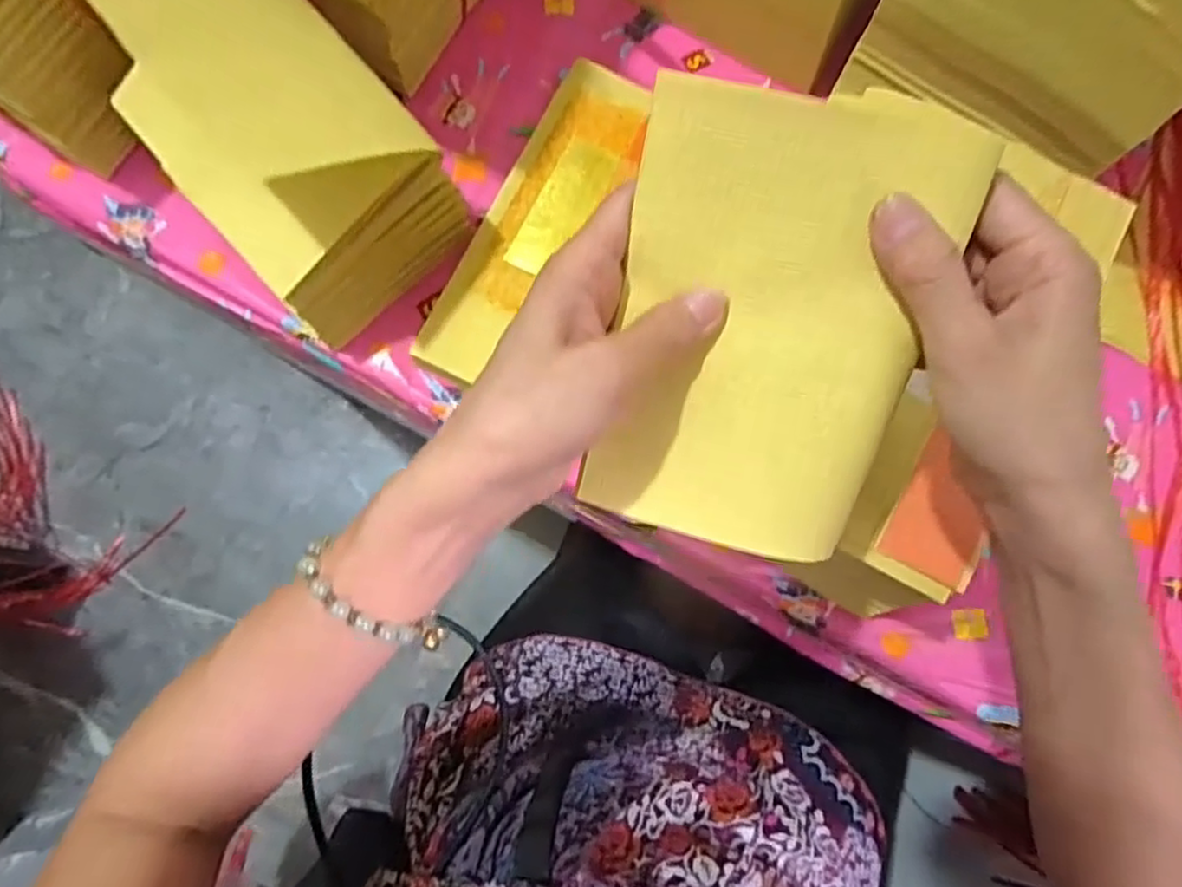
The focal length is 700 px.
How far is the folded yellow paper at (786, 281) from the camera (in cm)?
26.1
